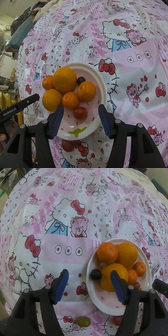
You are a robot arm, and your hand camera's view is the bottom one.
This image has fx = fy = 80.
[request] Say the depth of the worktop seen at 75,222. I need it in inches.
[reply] 7.3 in, roughly.
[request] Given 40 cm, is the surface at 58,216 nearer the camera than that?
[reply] yes
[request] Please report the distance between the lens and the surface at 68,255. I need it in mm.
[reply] Its depth is about 166 mm.
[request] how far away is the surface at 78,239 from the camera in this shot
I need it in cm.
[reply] Around 17.8 cm.
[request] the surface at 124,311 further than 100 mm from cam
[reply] yes
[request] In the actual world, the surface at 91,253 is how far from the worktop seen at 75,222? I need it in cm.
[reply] Straight line: 8.6 cm.
